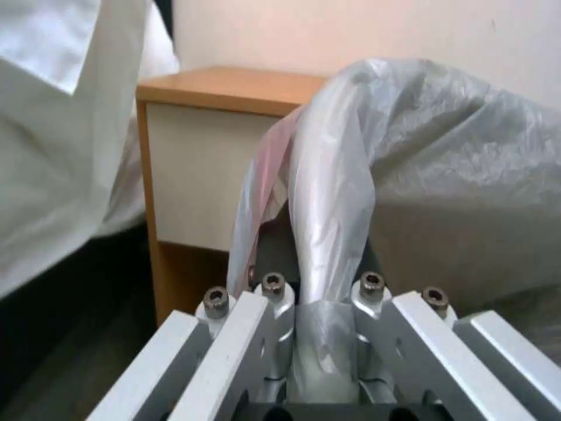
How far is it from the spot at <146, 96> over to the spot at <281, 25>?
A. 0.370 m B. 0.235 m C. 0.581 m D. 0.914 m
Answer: A.
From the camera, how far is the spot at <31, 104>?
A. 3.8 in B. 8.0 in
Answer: B.
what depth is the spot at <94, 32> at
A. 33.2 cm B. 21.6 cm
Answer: B.
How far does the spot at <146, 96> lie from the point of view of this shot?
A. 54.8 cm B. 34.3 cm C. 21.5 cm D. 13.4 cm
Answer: B.
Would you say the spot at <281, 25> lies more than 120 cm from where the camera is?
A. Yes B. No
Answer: B.
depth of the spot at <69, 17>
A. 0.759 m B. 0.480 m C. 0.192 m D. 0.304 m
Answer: C.
